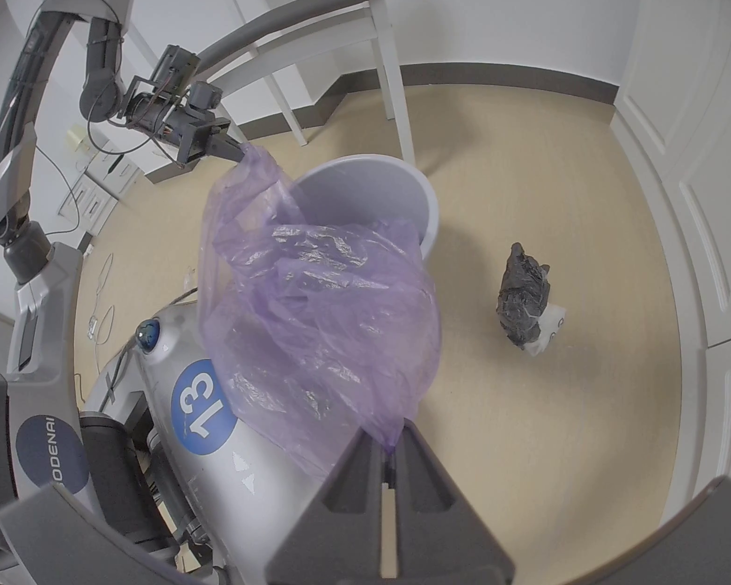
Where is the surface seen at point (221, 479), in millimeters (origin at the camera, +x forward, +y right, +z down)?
(165, -132, 164)

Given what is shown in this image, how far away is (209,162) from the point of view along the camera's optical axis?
40.78 inches

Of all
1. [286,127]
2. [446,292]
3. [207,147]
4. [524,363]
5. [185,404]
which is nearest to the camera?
[185,404]

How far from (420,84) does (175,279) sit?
119.7 centimetres

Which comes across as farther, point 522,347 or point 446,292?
point 446,292

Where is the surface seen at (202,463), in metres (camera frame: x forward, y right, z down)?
(0.172, -0.154, 0.156)

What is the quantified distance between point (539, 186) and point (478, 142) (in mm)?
225

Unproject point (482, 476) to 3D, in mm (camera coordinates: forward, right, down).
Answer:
(303, 183, 297)

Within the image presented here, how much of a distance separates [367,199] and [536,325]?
311 millimetres

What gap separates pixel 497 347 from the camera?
379mm

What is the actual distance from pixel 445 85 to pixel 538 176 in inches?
24.36

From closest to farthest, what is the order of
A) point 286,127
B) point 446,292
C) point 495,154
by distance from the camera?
point 446,292 < point 495,154 < point 286,127

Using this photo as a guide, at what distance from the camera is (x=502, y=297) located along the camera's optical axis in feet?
1.045

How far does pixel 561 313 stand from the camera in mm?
327

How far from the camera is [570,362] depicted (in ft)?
1.069

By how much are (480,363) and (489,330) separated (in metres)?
0.063

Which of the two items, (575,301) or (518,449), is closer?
(518,449)

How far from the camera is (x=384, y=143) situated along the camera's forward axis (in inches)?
26.78

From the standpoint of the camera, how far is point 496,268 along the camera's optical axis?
1.418 feet

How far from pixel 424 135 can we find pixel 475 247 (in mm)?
432

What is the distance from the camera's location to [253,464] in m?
0.174

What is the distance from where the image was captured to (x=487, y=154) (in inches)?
21.84

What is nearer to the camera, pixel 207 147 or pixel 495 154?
pixel 207 147
